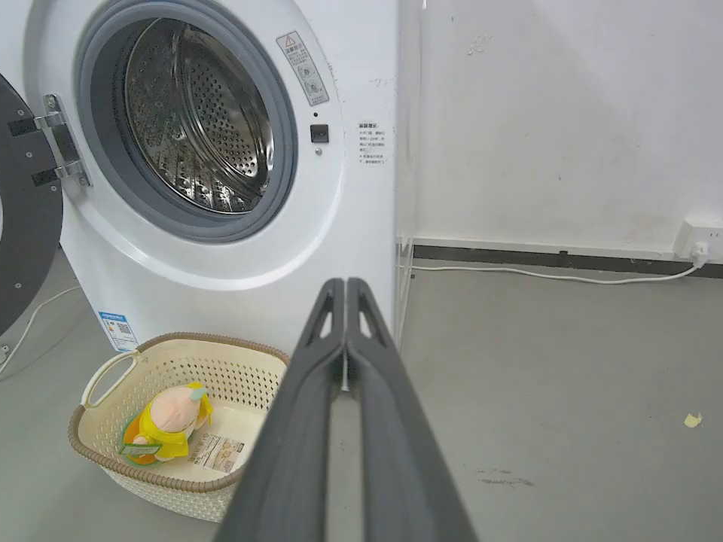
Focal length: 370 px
Prompt: Can you tell how far the point at x=321, y=153 is from the camera?
Response: 46.7 centimetres

Prompt: How far is the point at x=678, y=345 from where the picture was taken?
Response: 79.2 centimetres

Prompt: Roughly how much farther back than the point at x=38, y=190 is the point at x=114, y=274?
Response: 14.4 centimetres

Prompt: Need to know the nearer one: the point at x=722, y=414 or the point at x=139, y=513.
Response: the point at x=139, y=513

Prompt: please estimate depth for the point at x=147, y=424
Response: 51.8 centimetres

Prompt: Between the point at x=722, y=414 and the point at x=38, y=190, what's the distance?
Response: 116.7 centimetres

